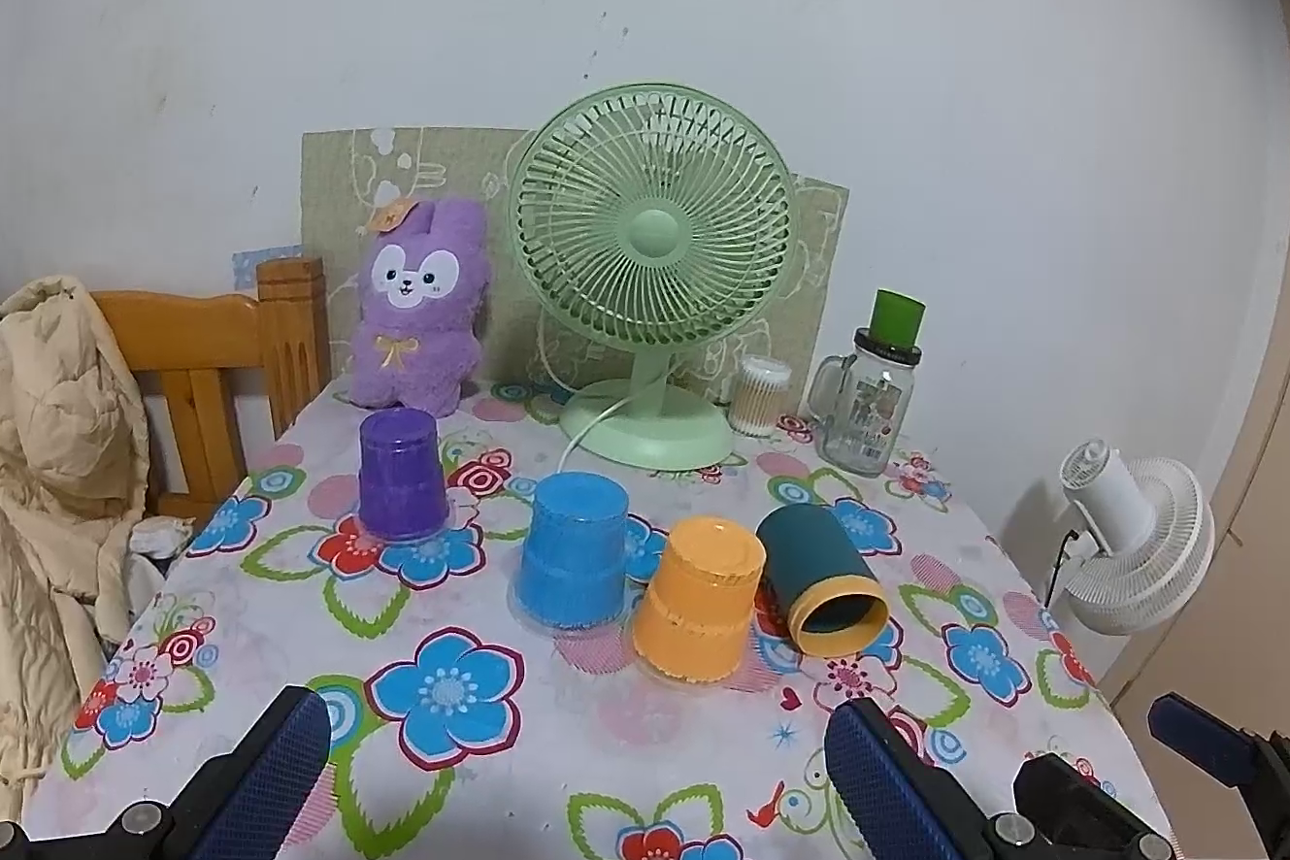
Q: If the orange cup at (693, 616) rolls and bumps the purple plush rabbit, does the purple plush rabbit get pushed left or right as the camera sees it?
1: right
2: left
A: 2: left
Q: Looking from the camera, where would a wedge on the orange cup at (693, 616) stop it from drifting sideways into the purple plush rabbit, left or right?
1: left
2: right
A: 1: left
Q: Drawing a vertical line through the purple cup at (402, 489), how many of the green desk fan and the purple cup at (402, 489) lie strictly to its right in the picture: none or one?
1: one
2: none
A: 1: one
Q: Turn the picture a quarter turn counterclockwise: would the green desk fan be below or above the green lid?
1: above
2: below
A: 2: below
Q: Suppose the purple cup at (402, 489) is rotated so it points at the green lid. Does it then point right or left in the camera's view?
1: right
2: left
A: 1: right
